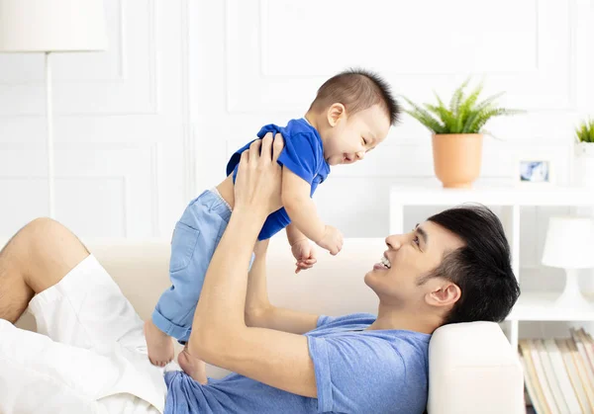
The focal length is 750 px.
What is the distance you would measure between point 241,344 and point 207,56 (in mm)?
2243

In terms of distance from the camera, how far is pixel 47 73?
126 inches

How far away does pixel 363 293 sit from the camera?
199 cm

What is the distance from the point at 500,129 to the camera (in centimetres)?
334

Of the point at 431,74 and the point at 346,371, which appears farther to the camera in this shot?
the point at 431,74

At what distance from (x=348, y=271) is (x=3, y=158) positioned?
7.25ft

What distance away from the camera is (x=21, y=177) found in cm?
356

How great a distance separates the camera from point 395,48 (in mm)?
3354

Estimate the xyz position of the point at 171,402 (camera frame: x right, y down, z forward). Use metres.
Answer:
(-0.27, 0.43, 1.63)

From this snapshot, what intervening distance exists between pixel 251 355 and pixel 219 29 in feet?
7.55

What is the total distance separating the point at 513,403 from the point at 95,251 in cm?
126

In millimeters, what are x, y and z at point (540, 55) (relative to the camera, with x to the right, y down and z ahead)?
(1077, -671, 3328)

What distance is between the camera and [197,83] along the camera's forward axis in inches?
135

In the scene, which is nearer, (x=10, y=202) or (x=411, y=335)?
(x=411, y=335)

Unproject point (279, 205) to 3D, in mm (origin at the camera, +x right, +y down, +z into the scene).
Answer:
(-37, -4, 1617)

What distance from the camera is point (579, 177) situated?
3010 millimetres

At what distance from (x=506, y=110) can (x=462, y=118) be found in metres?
0.22

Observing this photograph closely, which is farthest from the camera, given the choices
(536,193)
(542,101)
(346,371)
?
(542,101)

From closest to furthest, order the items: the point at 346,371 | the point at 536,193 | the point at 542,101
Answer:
the point at 346,371
the point at 536,193
the point at 542,101

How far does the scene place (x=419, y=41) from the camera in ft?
11.0

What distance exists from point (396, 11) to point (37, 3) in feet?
4.98

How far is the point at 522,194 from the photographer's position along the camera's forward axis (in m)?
2.82

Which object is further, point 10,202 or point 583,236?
point 10,202
